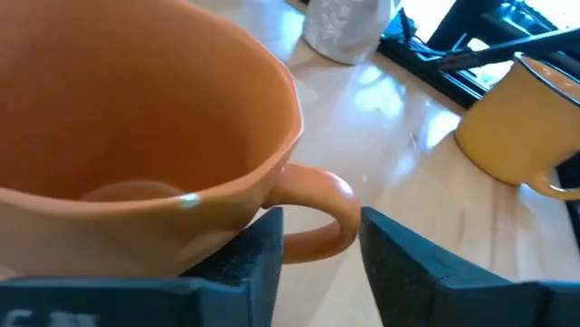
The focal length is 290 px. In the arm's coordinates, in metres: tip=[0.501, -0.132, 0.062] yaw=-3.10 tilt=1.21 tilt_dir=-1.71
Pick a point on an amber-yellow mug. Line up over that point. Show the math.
Amber-yellow mug: at (512, 127)
Spot straight below the gripper: (319, 217)
Error right in the image ≈ 0.218 m
Error up in the image ≈ 0.165 m
Image right, in the arm's axes = (cos(yaw), sin(yaw)) = (cos(-3.10), sin(-3.10)) = (-0.999, -0.042)
Image up, in the arm's axes = (-sin(yaw), cos(yaw)) = (0.042, -0.999)
Move = error right × image right + error up × image up = 0.218 × (-0.999, -0.042) + 0.165 × (0.042, -0.999) = (-0.211, -0.174) m
Target = tip + move = (0.501, -0.132) + (-0.211, -0.174) = (0.290, -0.306) m
Distance to move = √((-0.211)² + (-0.174)²) = 0.273 m
Lined up already (within 0.02 m)? 0.273 ≥ 0.02, so no
